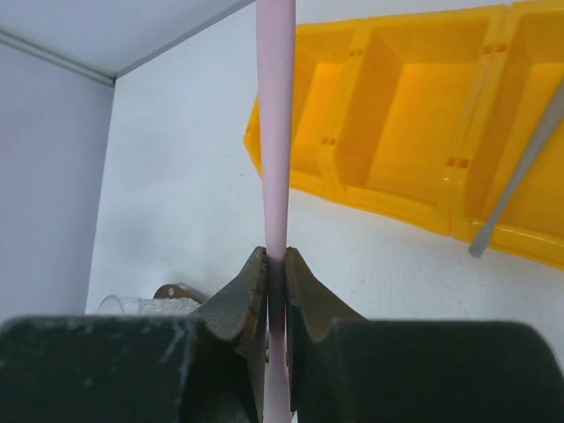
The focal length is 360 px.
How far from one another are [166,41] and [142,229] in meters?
0.403

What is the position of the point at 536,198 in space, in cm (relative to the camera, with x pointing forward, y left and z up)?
(29.5, -21.3, 1.1)

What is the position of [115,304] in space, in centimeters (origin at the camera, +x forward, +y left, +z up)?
(50.6, 23.8, -13.3)

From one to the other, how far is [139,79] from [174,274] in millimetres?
466

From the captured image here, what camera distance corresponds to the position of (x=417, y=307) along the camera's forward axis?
1.135ft

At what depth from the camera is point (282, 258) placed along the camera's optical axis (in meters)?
0.129

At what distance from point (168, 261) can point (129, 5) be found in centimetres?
47.5

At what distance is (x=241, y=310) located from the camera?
8.1 centimetres

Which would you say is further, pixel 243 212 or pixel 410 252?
pixel 243 212

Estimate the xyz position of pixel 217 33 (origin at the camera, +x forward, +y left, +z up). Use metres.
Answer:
(0.626, 0.114, 0.315)

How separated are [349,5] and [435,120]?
0.206 metres

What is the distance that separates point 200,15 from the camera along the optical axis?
0.660m

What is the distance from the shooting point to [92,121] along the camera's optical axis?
2.984 ft

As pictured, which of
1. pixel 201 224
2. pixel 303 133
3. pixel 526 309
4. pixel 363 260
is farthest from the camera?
pixel 201 224

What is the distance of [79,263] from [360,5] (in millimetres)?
839

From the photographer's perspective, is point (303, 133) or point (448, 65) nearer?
point (448, 65)

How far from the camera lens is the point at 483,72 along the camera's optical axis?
265 millimetres

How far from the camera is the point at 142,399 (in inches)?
1.17

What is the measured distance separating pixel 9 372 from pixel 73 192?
3.202 feet

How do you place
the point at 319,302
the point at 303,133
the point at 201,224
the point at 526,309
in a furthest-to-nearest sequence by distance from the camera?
the point at 201,224 > the point at 303,133 > the point at 526,309 > the point at 319,302

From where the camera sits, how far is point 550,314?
28.1 cm

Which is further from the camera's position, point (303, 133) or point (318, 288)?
point (303, 133)

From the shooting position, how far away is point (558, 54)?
0.286 meters
